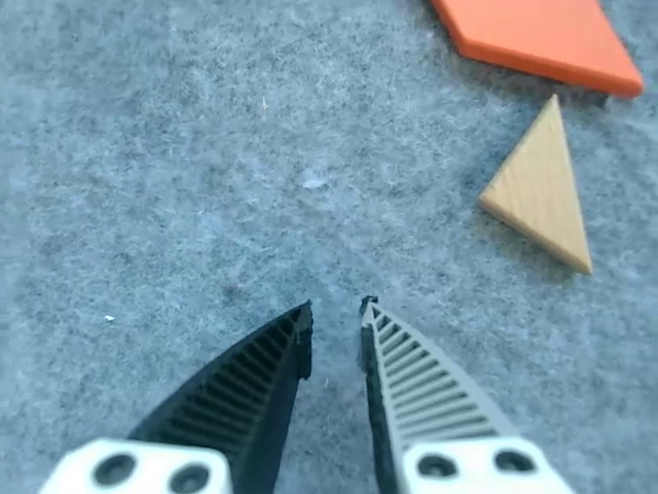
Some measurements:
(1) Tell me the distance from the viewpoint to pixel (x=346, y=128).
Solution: 141 mm
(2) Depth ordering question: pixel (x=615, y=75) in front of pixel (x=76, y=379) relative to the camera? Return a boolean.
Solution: True
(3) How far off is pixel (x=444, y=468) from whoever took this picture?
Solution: 75 mm
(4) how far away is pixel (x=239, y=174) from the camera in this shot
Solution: 145 mm
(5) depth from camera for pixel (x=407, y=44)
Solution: 141 mm
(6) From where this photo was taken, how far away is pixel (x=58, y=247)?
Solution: 153 mm
